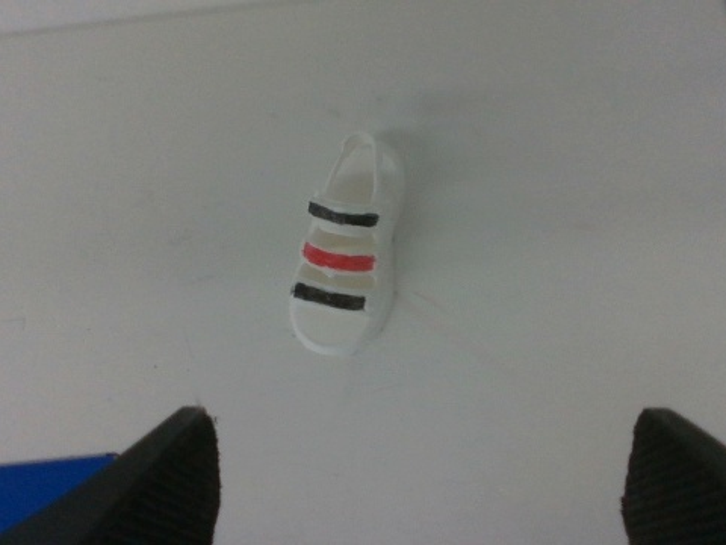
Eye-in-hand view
<question>Depth of the surface at (645, 203) from the viewer? Use a full sentence.</question>
<answer>In this image, the depth of the surface at (645, 203) is roughly 15.8 inches.</answer>
<question>How much distance separates the camera from the surface at (436, 183)? Use a full sentence.</question>
<answer>Seen from the camera, the surface at (436, 183) lies at a depth of 16.8 inches.</answer>
<question>i need the depth for the surface at (403, 510)
Use a full sentence.</question>
<answer>From the lens, the surface at (403, 510) is about 14.2 inches away.</answer>
<question>From this vantage point, how far off is the shoe at (342, 265)? Use a full sentence.</question>
<answer>The camera sees the shoe at (342, 265) at a depth of 14.3 inches.</answer>
<question>Estimate the distance from the camera to the mat at (6, 507). Use a full sentence.</question>
<answer>Along the camera's viewing axis, the mat at (6, 507) is 15.5 inches out.</answer>
<question>The surface at (298, 513): more than 30 inches from the lens or not? Answer yes or no.</question>
<answer>no</answer>
<question>Find the depth of the surface at (407, 295). Use a full sentence.</question>
<answer>The camera is separated from the surface at (407, 295) by 15.8 inches.</answer>
